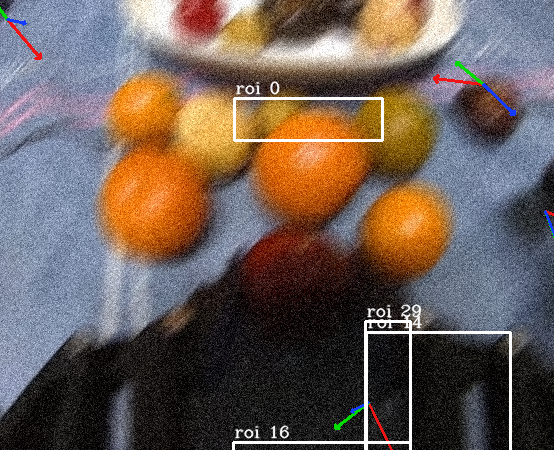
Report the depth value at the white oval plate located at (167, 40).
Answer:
143 millimeters
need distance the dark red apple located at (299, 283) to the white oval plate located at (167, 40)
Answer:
135 millimeters
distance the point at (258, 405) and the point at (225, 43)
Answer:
180 millimeters
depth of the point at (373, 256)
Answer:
113 millimeters
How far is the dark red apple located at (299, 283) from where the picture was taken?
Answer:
94 millimeters
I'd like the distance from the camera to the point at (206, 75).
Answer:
176 millimeters
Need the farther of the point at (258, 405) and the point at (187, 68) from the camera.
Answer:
the point at (187, 68)
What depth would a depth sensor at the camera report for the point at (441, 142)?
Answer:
157 millimeters
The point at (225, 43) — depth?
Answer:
166 millimeters
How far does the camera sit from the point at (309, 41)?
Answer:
186 millimeters
